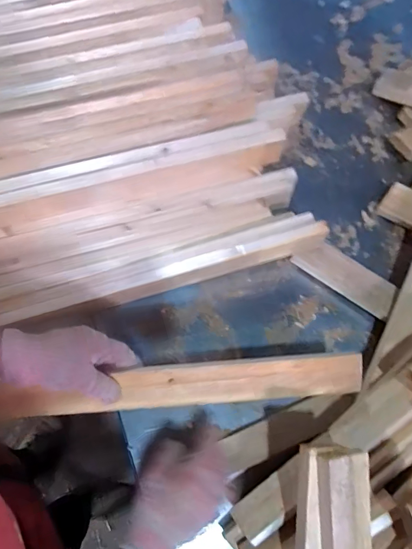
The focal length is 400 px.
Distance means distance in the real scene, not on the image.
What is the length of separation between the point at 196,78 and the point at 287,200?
8.97 inches

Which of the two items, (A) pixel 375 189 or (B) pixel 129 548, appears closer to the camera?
(B) pixel 129 548

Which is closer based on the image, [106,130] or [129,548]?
[129,548]

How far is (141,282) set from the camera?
1.933 ft

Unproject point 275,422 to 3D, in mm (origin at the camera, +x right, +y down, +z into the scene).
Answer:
(103, 230, 574)

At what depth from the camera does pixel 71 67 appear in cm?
68.1

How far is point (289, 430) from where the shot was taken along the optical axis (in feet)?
1.848

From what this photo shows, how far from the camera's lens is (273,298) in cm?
65.0

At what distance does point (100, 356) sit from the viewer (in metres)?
0.461

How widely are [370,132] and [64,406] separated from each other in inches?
27.60

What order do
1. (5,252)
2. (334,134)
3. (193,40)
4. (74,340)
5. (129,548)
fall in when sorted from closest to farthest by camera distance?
(129,548) < (74,340) < (5,252) < (193,40) < (334,134)

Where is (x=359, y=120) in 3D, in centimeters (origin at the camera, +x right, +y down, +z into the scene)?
(26.8, -25.1, 81.8)

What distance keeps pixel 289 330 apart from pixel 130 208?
30.9 cm

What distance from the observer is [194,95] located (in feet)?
2.224

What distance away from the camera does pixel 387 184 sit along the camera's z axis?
2.486ft

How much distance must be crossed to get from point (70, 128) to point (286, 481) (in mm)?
583

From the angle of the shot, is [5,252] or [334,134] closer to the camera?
[5,252]

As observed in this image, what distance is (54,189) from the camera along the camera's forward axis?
593 millimetres

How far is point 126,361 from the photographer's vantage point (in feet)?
1.568

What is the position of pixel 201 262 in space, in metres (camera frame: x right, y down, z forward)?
(-0.010, -0.005, 0.599)

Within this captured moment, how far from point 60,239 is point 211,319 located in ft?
0.852

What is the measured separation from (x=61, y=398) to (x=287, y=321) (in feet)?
1.177

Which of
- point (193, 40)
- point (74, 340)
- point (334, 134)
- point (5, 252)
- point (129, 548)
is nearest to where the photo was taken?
point (129, 548)
